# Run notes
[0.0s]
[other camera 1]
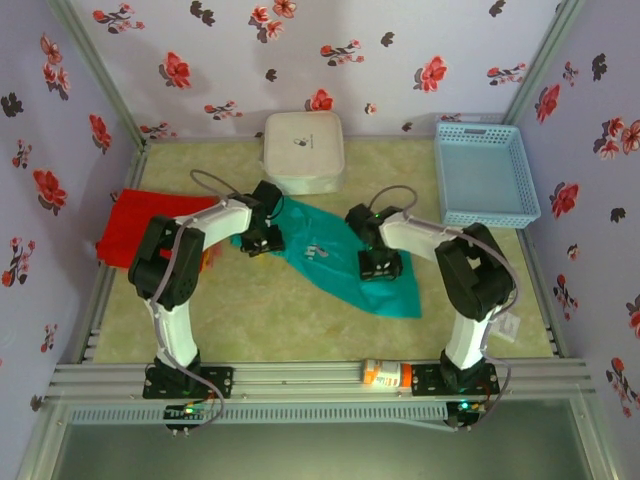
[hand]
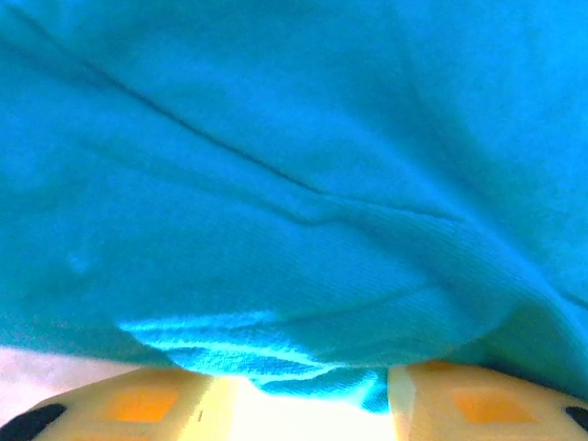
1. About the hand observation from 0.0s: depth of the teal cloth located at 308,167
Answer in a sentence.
Along the camera's viewing axis, the teal cloth located at 308,167 is 7.0 centimeters out.
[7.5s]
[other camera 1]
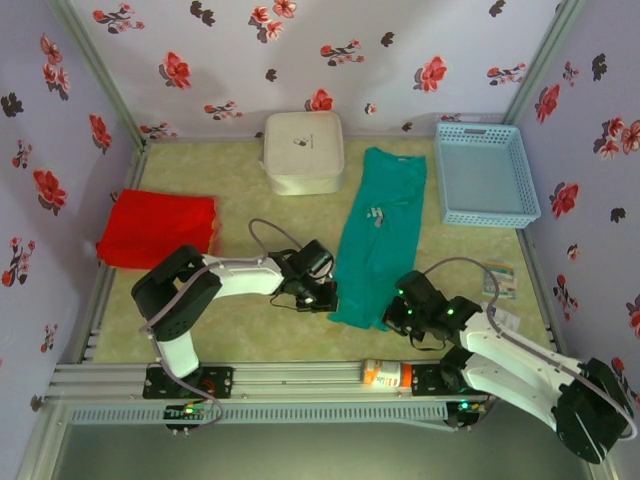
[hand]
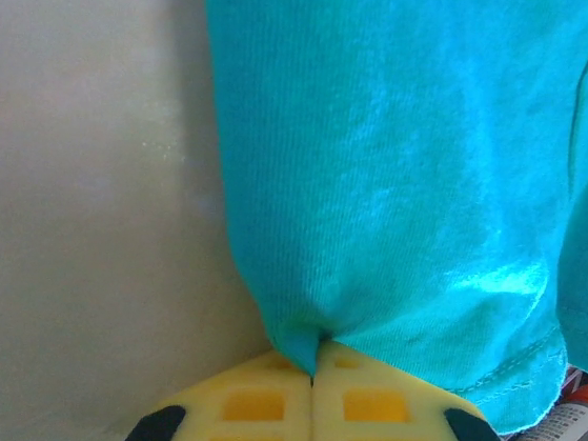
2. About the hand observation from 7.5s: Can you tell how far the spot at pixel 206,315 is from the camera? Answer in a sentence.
Along the camera's viewing axis, the spot at pixel 206,315 is 7.4 centimeters out.
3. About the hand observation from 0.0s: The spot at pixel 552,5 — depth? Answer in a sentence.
Looking through the camera, the spot at pixel 552,5 is about 6.7 centimeters away.
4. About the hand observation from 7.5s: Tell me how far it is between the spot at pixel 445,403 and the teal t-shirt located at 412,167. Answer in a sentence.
The Euclidean distance from the spot at pixel 445,403 to the teal t-shirt located at 412,167 measures 4.3 centimeters.
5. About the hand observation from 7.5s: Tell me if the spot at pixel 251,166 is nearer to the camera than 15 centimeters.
Yes.
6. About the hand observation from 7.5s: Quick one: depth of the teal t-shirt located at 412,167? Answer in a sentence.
The depth at the teal t-shirt located at 412,167 is 8.2 centimeters.
